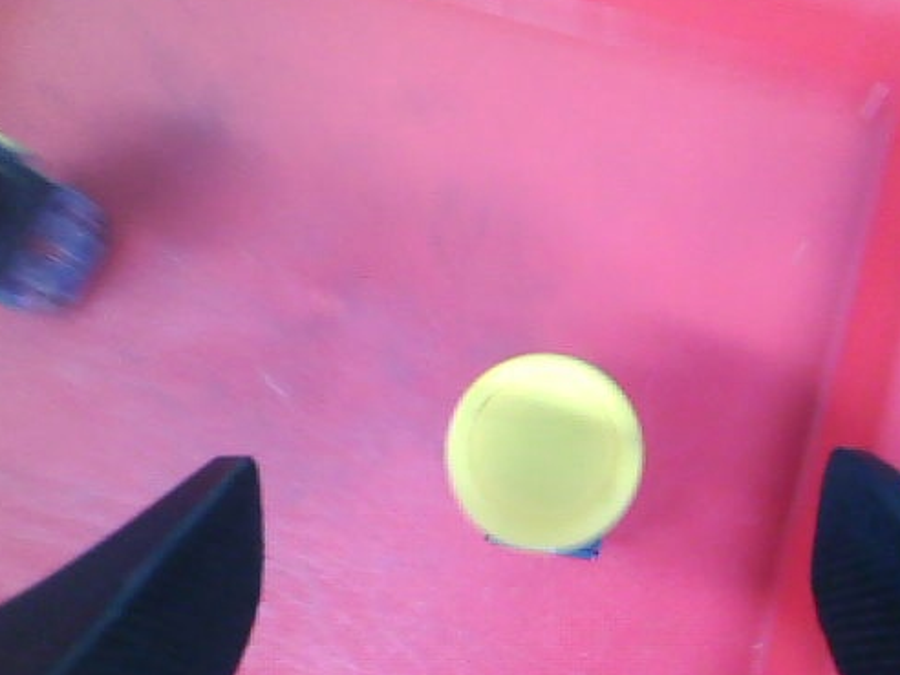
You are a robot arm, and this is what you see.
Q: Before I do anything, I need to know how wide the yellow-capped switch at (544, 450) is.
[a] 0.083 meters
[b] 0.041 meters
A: b
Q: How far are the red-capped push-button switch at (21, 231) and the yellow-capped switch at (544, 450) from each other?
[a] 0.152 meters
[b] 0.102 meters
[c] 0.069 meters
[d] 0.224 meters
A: a
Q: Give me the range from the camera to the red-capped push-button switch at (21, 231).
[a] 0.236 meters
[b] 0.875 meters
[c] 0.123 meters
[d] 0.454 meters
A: a
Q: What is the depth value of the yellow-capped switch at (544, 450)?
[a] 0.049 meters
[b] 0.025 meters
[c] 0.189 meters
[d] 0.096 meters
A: c
